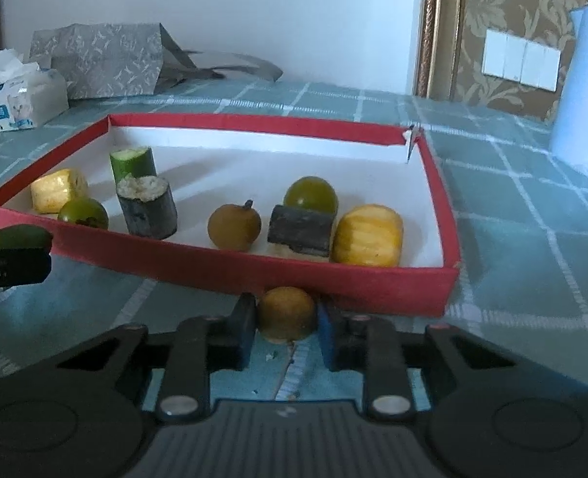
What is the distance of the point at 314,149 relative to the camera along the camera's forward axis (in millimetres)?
324

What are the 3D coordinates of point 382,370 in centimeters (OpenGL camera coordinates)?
(1.8, -2.8, -7.1)

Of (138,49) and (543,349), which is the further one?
(138,49)

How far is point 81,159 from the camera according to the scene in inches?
11.88

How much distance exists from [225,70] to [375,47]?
321mm

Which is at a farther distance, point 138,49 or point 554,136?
point 138,49

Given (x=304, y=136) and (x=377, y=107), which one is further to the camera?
(x=377, y=107)

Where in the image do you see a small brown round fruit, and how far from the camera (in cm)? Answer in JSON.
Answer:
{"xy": [286, 312], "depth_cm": 13.6}

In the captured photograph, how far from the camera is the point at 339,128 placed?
31.5 centimetres

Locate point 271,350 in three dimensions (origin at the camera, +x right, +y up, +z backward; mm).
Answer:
(-10, -52, -164)

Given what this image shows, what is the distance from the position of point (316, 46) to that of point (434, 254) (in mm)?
643

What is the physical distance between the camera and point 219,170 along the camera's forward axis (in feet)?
0.99

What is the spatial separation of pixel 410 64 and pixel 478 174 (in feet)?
1.42

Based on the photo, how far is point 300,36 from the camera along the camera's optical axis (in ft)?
2.25

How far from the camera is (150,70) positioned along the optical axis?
0.48 meters

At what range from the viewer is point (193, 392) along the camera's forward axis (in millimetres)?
63

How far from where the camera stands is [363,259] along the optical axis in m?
0.19

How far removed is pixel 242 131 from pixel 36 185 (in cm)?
19.4
